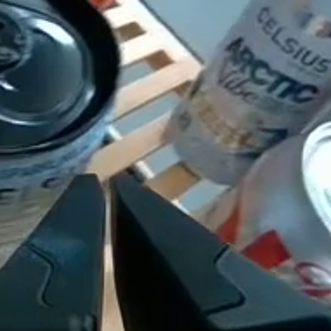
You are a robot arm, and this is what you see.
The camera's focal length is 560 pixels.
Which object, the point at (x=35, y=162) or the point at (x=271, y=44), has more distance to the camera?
The point at (x=271, y=44), I'd say.

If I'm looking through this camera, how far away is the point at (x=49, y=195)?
Its depth is about 11.9cm.

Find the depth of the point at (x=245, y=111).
I'd estimate 26.6cm.

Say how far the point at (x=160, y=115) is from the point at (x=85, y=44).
Roughly 21.7cm.

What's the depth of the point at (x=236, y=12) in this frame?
Roughly 217.4cm.

